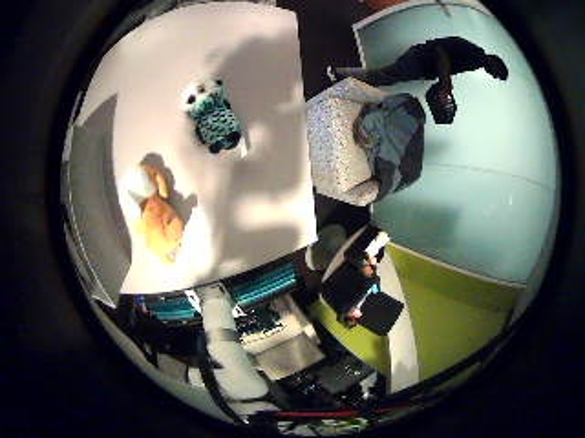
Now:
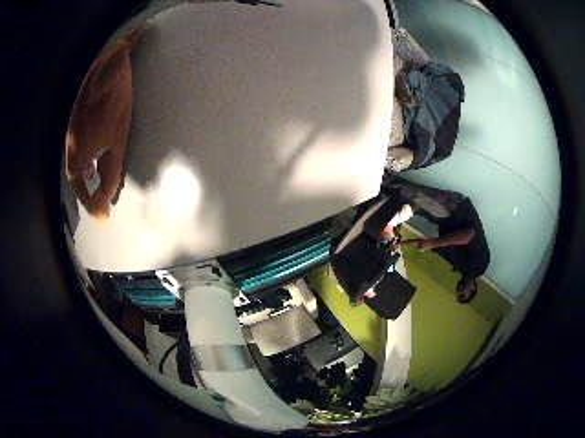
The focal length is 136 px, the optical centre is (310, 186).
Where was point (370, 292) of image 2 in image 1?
[357, 313]
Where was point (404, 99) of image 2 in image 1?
[363, 142]
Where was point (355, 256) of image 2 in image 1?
[340, 282]
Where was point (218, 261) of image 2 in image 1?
[223, 284]
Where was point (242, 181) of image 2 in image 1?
[231, 246]
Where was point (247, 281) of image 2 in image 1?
[241, 298]
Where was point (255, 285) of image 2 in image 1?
[246, 301]
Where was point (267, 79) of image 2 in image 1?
[233, 207]
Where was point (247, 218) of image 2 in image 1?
[235, 260]
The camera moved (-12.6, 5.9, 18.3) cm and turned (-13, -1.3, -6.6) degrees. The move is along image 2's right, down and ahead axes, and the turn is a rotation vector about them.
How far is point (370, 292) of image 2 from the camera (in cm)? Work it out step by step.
Match in image 1: (357, 313)
Lens distortion: too large to triangulate
Estimated depth ≈ 65.8 cm
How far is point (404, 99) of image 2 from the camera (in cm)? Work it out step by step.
Match in image 1: (363, 142)
Lens distortion: too large to triangulate
Estimated depth ≈ 60.9 cm
